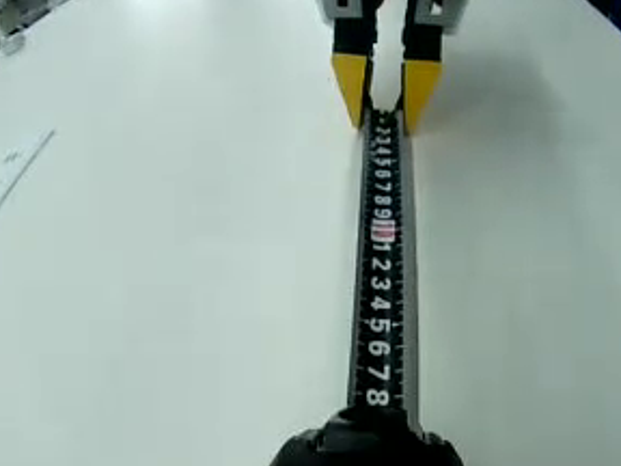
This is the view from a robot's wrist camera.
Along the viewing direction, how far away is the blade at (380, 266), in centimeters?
I'd say 19.5 centimeters.
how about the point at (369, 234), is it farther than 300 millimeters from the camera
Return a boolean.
False
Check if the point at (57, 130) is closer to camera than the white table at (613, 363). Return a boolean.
False
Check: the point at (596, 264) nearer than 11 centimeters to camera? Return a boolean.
False
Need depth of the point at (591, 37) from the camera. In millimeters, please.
Approximately 403 millimeters.
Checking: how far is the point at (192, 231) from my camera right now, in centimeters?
I'd estimate 24.2 centimeters.
